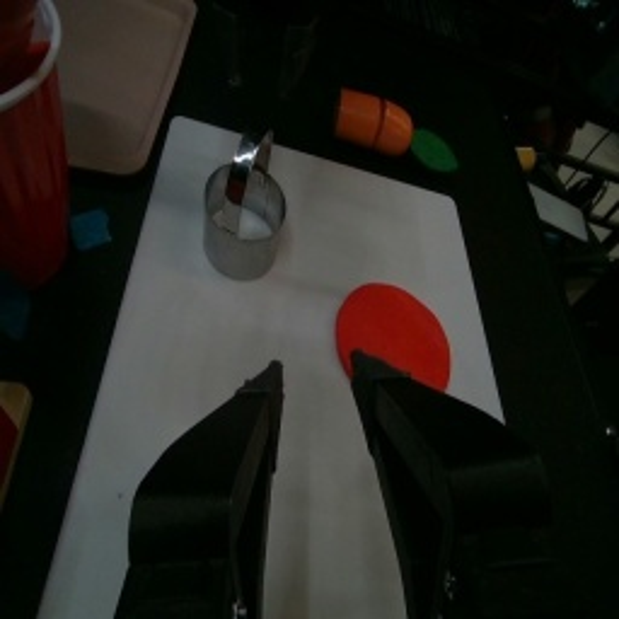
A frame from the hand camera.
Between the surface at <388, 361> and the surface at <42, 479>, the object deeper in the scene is the surface at <388, 361>.
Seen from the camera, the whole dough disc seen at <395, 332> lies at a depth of 0.290 m.
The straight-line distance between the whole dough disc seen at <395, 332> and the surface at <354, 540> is 0.119 m.
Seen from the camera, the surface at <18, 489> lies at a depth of 0.190 m.
